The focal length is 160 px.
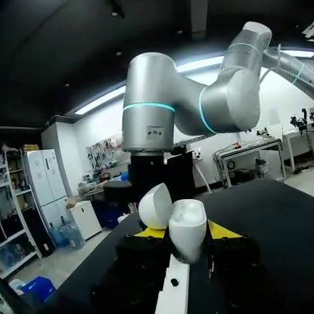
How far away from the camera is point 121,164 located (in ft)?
11.278

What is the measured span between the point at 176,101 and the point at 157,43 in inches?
128.36

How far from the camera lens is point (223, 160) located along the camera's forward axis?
81.05 inches

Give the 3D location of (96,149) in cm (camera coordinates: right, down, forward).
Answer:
(-145.6, -18.3, 362.7)

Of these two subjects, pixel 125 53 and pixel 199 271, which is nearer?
pixel 199 271

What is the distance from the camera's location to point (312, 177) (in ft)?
5.046

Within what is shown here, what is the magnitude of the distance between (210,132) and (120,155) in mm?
3292

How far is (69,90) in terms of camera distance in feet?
10.944

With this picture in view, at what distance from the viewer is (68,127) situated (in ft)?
12.018

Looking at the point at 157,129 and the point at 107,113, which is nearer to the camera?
the point at 157,129

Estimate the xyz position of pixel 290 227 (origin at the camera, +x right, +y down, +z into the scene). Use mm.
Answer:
(272, 153, 221)

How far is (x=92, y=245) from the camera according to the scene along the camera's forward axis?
2137mm

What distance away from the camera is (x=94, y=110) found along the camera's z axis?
367.3 cm

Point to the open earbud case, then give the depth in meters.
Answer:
(188, 230), 0.090 meters

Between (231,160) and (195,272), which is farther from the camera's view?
(231,160)

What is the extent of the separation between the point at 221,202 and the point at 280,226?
280 millimetres

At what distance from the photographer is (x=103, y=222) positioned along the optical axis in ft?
9.084

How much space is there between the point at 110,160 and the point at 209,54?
2.982 meters
